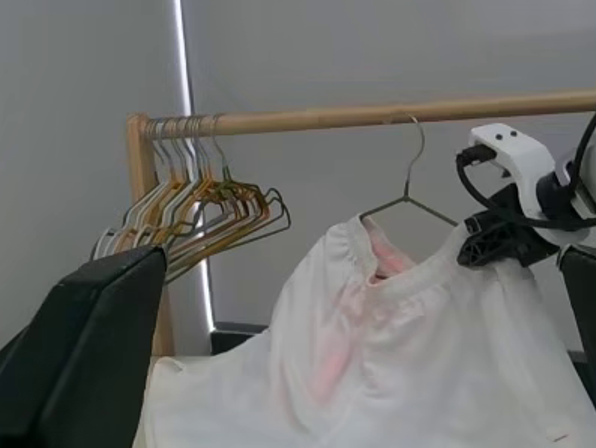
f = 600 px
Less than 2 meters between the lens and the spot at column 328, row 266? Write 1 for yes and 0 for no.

1

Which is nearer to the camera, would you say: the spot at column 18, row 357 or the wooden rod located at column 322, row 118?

the spot at column 18, row 357

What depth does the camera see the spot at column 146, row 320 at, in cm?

approximately 9.3 centimeters

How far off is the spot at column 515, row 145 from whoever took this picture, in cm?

approximately 46.1 centimeters

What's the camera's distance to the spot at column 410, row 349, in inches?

approximately 22.4 inches

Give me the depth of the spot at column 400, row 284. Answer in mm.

approximately 582 millimeters

